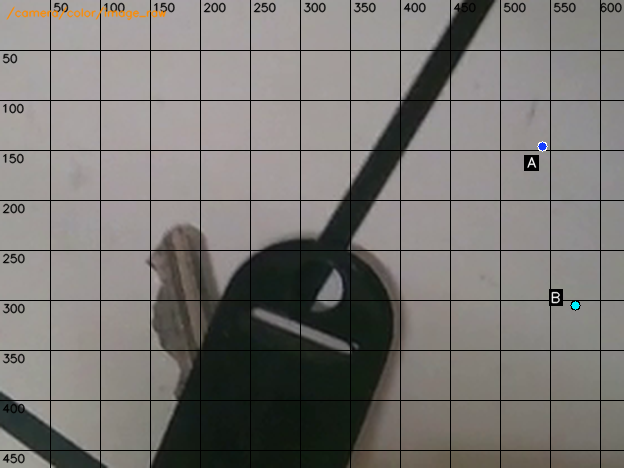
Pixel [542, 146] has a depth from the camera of 11.9 cm.
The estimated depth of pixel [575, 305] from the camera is 11.4 cm.
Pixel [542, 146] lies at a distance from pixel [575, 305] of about 2.1 cm.
